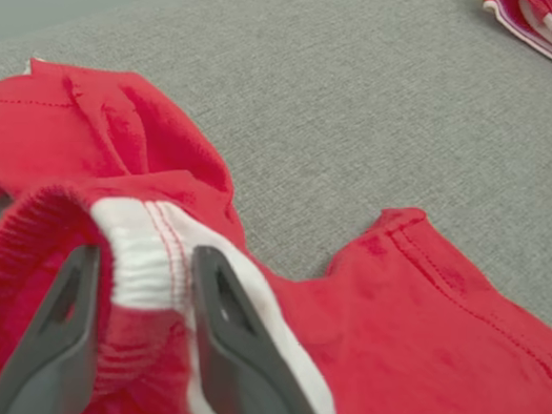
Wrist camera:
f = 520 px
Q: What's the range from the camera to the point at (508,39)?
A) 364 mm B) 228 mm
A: A
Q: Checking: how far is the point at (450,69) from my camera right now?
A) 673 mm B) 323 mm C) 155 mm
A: B
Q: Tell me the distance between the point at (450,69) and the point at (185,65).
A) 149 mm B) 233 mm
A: A
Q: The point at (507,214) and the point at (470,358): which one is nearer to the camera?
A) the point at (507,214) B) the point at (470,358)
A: B
